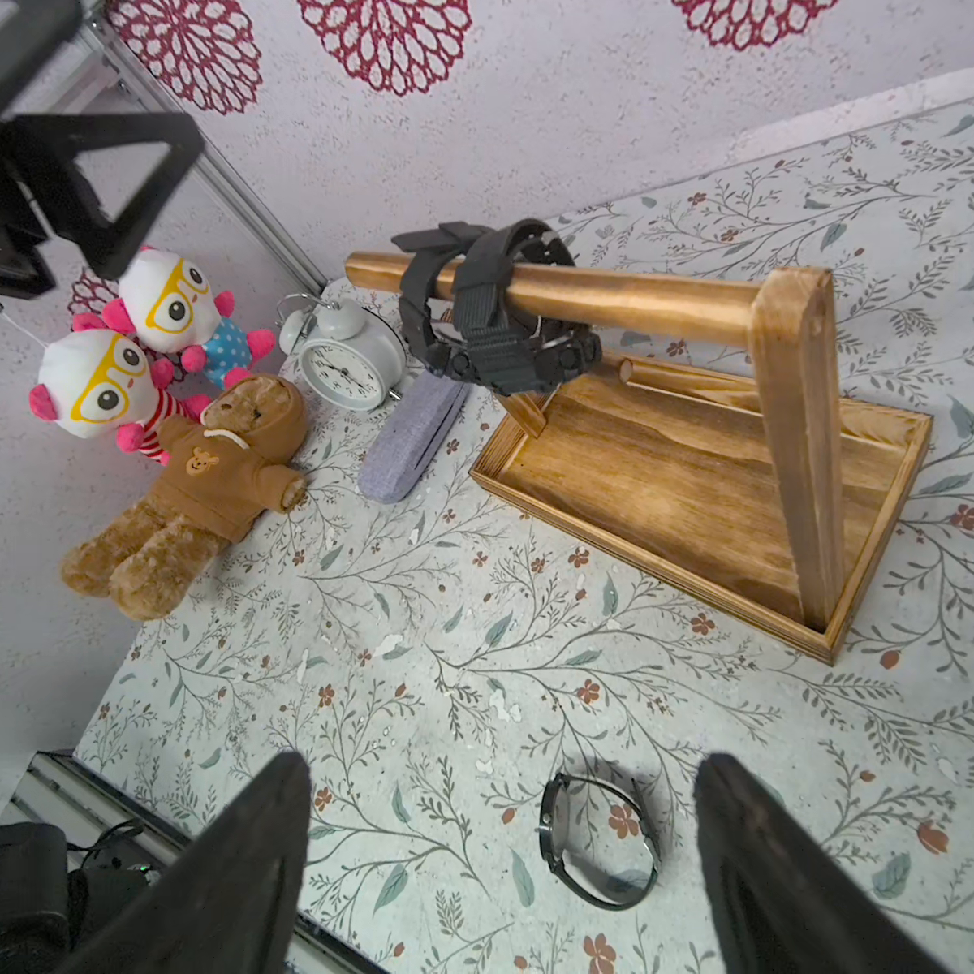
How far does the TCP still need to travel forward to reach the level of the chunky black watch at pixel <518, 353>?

6.2 inches

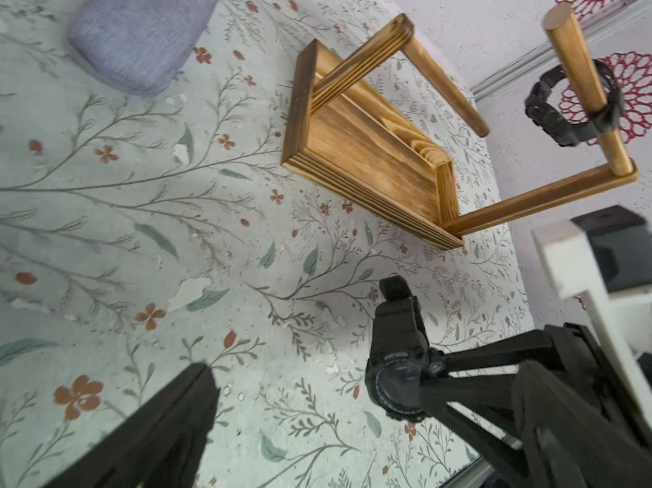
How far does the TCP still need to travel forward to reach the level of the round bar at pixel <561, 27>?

7.0 inches

